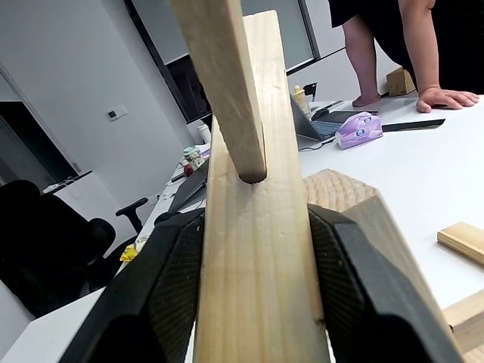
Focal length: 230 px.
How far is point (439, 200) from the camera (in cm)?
38.5
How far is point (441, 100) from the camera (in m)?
0.672
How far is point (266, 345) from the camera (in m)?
0.068
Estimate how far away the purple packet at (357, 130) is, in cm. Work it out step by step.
Actual size ≈ 9.4 cm
Endpoints: (353, 115), (362, 143)
Size in pixels = sqrt((362 - 353)^2 + (143 - 115)^2) = 29 px
Distance from the camera = focal length * actual size / size in pixels = 230 * 9.4 / 29 = 74.6 cm
